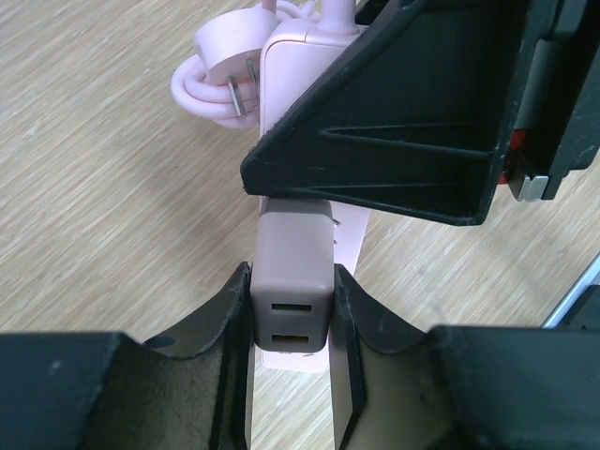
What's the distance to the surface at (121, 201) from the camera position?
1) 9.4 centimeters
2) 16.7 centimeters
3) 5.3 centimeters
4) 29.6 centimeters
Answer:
4) 29.6 centimeters
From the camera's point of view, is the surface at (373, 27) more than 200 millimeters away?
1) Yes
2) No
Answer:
2) No
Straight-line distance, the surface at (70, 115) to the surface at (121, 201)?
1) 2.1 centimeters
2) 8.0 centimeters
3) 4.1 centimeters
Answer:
2) 8.0 centimeters
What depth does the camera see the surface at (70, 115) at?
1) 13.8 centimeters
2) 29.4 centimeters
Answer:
2) 29.4 centimeters
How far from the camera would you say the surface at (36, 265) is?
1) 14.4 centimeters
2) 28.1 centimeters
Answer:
2) 28.1 centimeters
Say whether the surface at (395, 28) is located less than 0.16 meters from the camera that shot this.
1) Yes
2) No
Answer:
1) Yes
